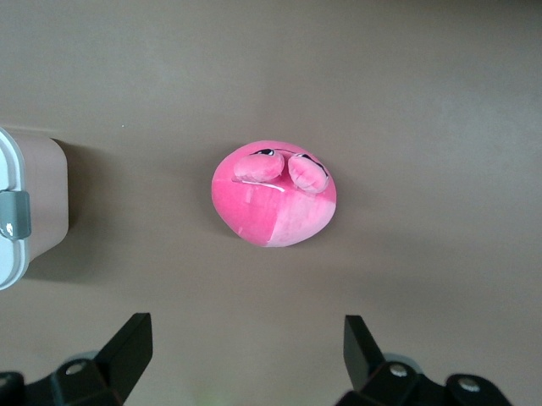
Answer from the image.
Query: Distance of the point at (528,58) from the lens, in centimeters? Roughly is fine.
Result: 51 centimeters
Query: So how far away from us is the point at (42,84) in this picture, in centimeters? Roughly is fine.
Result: 54 centimeters
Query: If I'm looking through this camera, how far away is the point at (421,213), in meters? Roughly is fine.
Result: 0.57 meters
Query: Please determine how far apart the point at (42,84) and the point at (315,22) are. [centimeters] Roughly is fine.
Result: 46 centimeters
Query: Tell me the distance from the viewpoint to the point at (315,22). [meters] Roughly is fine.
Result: 0.51 meters
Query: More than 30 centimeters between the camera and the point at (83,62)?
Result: yes
